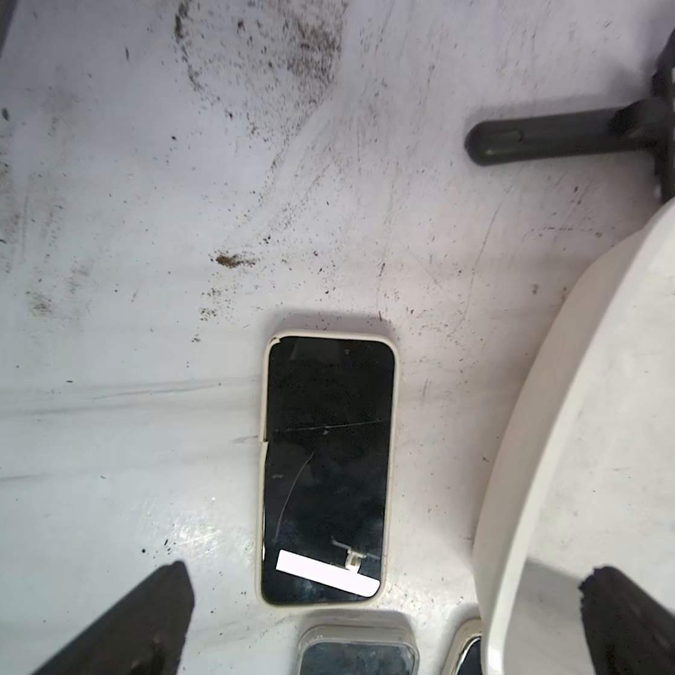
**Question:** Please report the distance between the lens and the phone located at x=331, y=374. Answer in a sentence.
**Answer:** The phone located at x=331, y=374 sits about 22.7cm away.

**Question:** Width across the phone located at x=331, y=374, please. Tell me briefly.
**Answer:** Probably around 7.3cm.

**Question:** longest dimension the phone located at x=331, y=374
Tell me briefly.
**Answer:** close to 15.2cm

